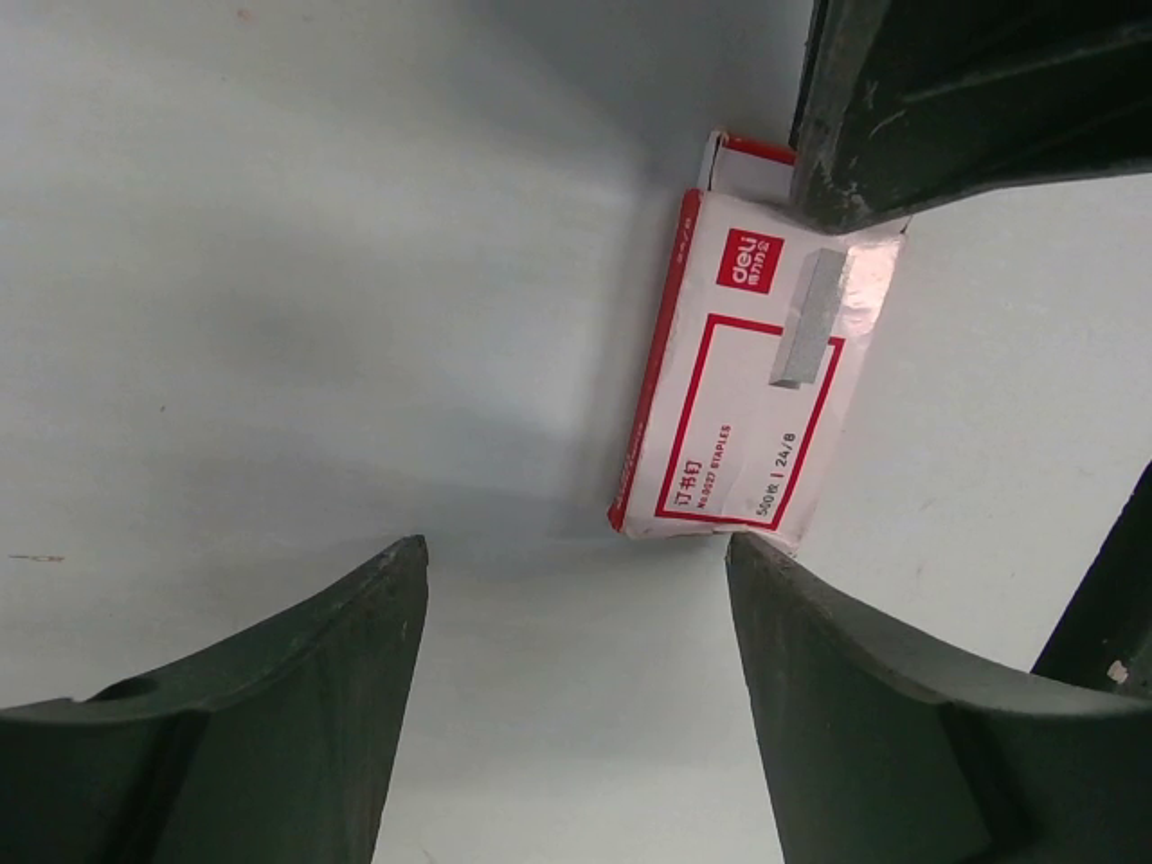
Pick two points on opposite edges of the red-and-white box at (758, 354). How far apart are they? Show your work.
True size ≈ 3.9 cm
Endpoints: (656, 329), (855, 379)
Apparent size = √((855 - 656)² + (379 - 329)²) = 205 px
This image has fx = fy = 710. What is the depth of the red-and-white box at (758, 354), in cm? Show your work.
Depth = focal length × true size / apparent size = 710 × 3.9 / 205 = 13.5 cm
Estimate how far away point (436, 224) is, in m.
0.122
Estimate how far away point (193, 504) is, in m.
0.138
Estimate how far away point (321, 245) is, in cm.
12.1
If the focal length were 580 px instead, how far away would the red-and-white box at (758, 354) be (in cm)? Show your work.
Depth = focal length × true size / apparent size = 580 × 3.9 / 205 = 11.0 cm
